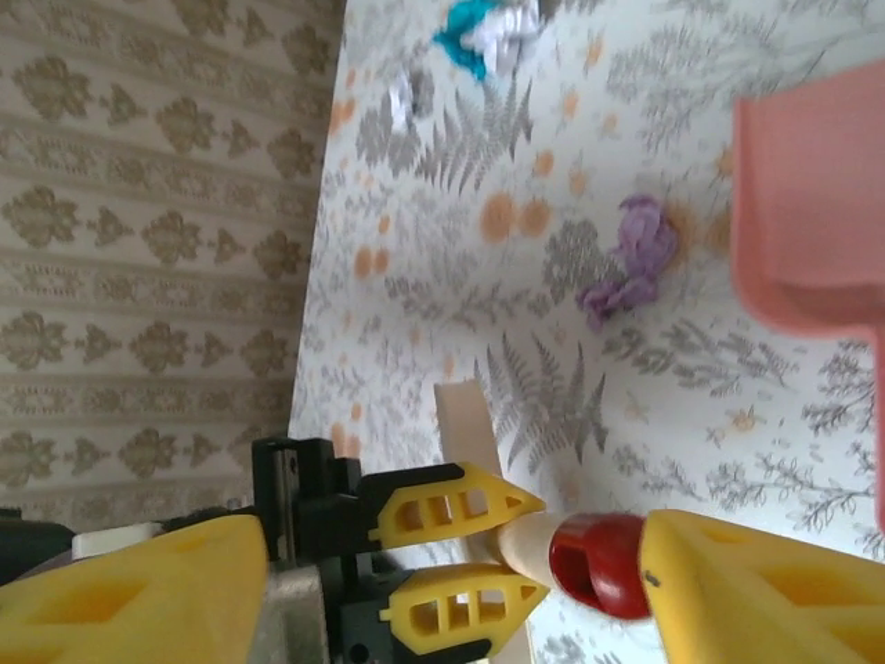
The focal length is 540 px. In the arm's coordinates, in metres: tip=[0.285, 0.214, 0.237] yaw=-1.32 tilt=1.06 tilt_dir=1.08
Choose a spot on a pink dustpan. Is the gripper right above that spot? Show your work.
Pink dustpan: pixel (809, 141)
Going straight down, the gripper lands at: (625, 509)
Error right in the picture ~ -0.001 m
Error up in the picture ~ 0.151 m
Picture right, in the arm's axes = (cos(yaw), sin(yaw)) = (cos(-1.32), sin(-1.32)) = (0.248, -0.969)
Picture up, in the arm's axes = (-sin(yaw), cos(yaw)) = (0.969, 0.248)
Move = error right * picture right + error up * picture up = -0.001 * (0.248, -0.969) + 0.151 * (0.969, 0.248) = (0.146, 0.038) m
Target = tip + move = (0.285, 0.214) + (0.146, 0.038) = (0.431, 0.252) m
Length of the move = sqrt(0.146**2 + 0.038**2) = 0.151 m
Lined up (within 0.02 m)? 0.151 >= 0.02, so no
